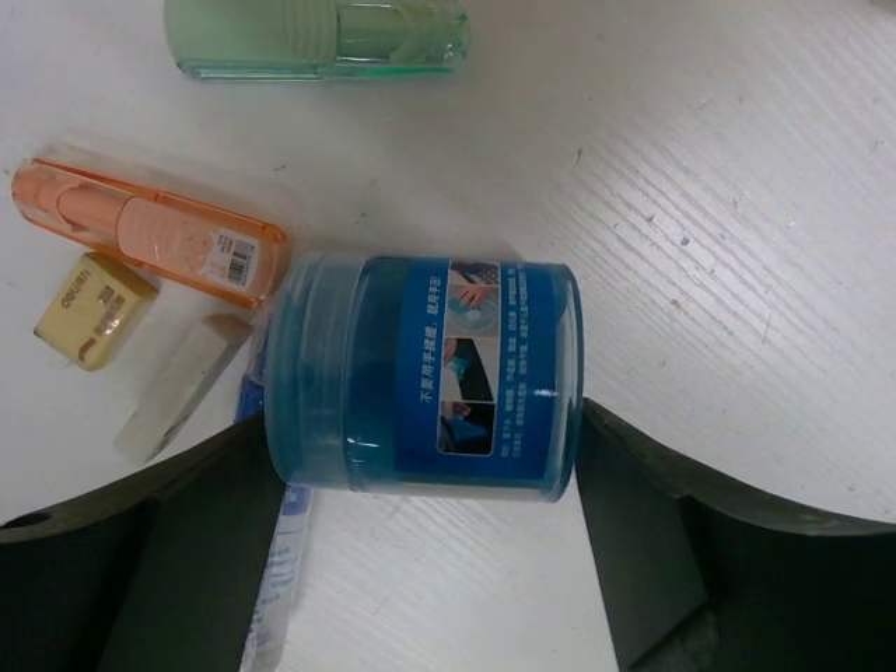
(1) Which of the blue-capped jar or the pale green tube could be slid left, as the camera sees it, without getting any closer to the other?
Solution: the pale green tube
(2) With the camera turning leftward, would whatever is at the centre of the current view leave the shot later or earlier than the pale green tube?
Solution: earlier
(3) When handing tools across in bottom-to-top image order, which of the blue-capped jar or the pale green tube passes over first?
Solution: the blue-capped jar
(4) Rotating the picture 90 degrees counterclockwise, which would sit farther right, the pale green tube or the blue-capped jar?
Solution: the blue-capped jar
